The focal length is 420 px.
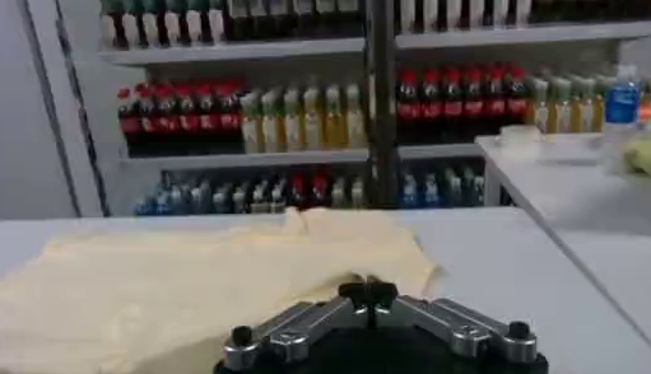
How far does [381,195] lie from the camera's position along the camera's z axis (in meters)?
1.402

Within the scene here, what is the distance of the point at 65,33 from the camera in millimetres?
1353

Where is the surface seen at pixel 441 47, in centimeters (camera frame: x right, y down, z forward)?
(43.8, -52.3, 157.5)

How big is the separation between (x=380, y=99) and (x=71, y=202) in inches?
72.00

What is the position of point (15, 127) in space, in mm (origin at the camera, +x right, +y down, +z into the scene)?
(-1543, -293, 2223)

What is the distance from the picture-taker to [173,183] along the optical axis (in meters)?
1.755

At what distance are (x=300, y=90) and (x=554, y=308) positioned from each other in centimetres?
124.4

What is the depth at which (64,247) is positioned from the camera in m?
0.661

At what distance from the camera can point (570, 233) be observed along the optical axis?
577 millimetres

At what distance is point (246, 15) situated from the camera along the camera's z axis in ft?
4.636

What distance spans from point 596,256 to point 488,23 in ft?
3.496

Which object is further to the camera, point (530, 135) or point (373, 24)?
point (373, 24)

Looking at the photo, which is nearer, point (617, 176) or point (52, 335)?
point (52, 335)

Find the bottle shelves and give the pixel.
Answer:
(364, 88)

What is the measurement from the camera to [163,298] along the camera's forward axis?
19.61 inches

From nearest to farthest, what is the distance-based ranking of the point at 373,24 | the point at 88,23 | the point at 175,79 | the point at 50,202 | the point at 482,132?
the point at 373,24 → the point at 482,132 → the point at 88,23 → the point at 175,79 → the point at 50,202

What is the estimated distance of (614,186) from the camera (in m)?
0.752

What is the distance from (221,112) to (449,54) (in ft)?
2.864
